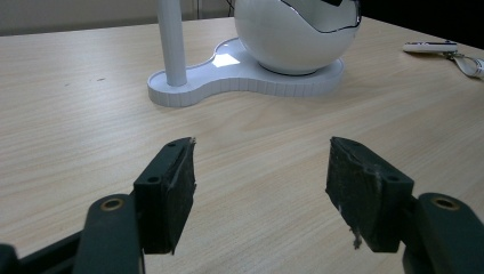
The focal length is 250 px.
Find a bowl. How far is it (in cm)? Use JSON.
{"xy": [297, 34], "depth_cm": 22.6}
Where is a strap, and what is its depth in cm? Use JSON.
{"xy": [469, 67], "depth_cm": 35.0}
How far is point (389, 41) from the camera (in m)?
0.460
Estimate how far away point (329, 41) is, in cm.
23.4
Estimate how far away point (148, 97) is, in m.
0.252
